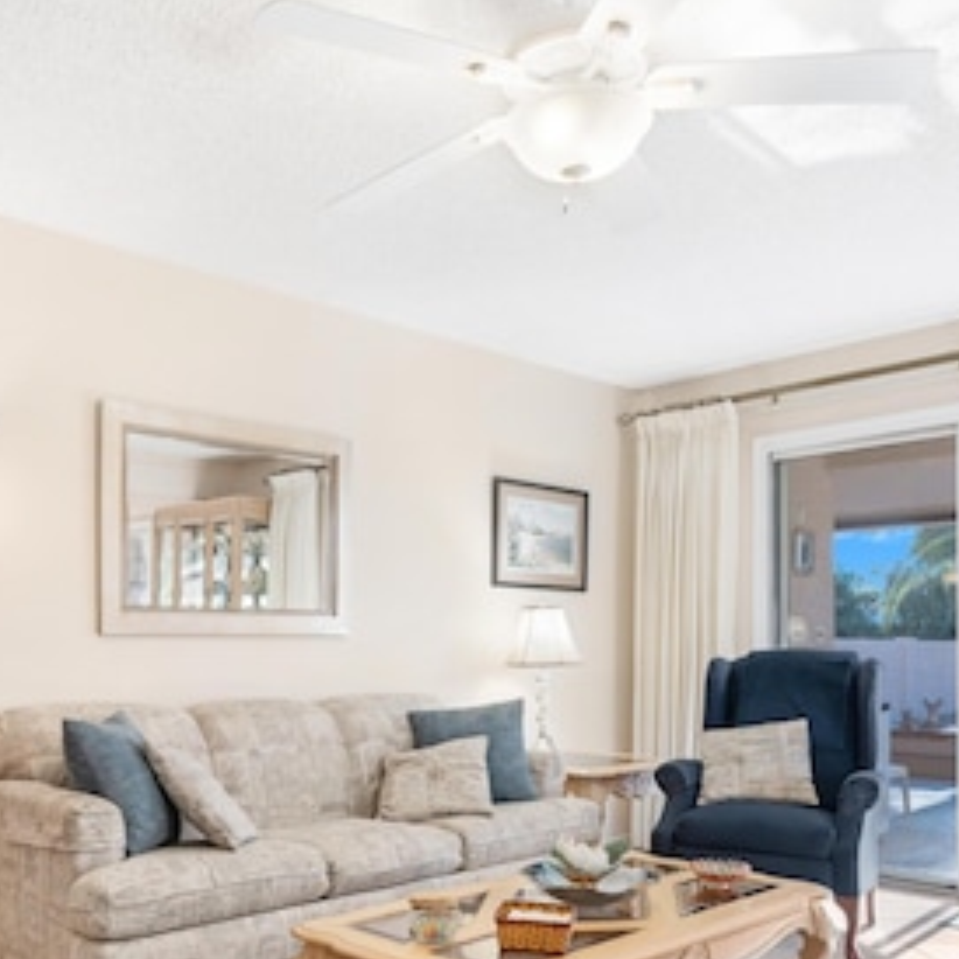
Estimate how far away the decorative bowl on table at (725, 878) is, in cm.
289.8
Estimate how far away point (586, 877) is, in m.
2.814
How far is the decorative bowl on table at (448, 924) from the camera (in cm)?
258.0
